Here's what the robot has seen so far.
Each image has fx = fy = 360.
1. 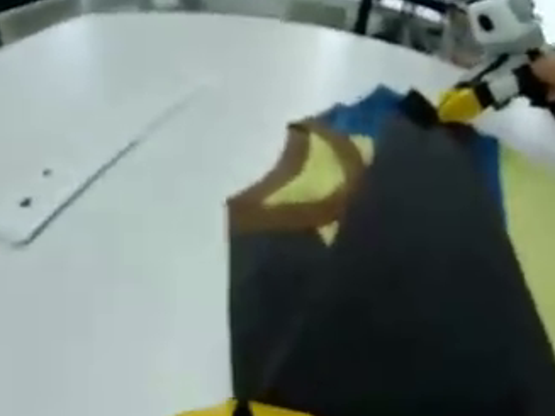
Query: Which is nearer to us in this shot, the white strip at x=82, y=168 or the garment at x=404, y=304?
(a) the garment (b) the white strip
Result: a
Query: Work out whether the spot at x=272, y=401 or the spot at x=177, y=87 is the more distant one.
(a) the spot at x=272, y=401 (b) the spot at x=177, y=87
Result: b
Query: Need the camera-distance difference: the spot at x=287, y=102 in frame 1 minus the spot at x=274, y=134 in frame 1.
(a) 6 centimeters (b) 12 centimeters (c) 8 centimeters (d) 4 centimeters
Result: a
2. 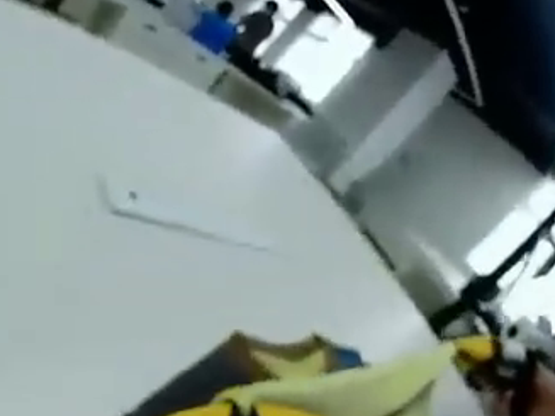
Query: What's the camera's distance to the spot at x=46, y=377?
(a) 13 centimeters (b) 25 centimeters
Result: a
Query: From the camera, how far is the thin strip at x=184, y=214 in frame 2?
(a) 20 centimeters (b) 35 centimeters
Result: b
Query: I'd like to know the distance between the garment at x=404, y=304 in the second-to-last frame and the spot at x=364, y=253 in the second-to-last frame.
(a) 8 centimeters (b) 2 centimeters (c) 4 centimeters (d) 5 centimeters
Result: c
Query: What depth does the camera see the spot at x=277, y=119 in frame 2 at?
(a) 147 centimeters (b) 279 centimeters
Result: b
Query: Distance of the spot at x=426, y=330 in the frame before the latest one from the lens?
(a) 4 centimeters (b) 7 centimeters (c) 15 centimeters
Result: c
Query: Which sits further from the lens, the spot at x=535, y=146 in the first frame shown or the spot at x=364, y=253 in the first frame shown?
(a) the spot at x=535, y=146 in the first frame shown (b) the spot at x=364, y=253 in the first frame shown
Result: a
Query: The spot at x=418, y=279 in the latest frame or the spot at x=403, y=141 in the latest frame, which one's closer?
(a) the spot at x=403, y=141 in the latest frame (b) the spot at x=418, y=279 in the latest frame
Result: b
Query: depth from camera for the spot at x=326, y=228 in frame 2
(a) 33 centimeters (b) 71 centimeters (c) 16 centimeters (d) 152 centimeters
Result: b
